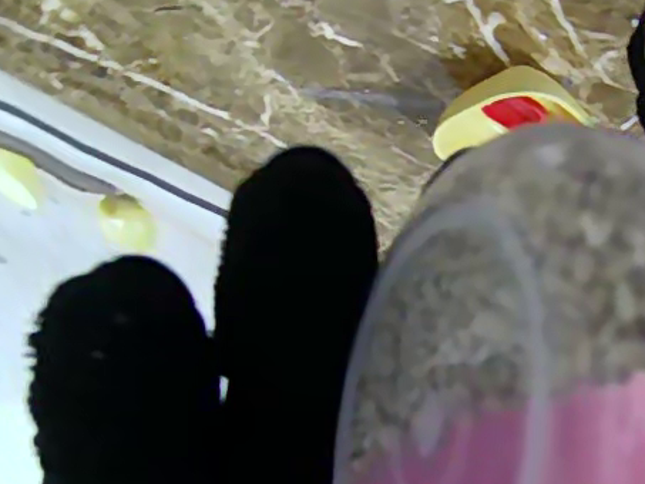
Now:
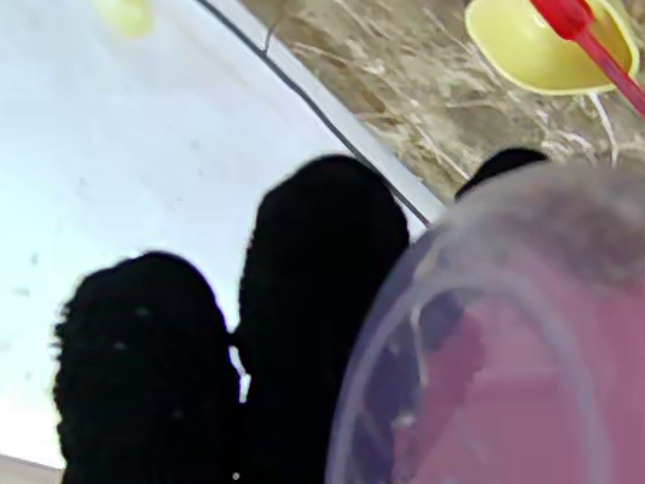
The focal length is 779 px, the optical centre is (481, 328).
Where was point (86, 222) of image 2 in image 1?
hidden
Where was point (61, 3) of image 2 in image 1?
[74, 240]
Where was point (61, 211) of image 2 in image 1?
hidden
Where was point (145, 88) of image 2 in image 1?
hidden
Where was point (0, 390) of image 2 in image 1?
out of view
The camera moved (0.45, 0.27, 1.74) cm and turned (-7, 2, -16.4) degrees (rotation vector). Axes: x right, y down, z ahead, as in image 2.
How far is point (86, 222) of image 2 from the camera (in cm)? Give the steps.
Same point in image 1: hidden, so can't triangulate
Estimated depth ≈ 43.4 cm
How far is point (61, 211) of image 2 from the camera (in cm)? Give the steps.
Same point in image 1: hidden, so can't triangulate
Estimated depth ≈ 42.3 cm
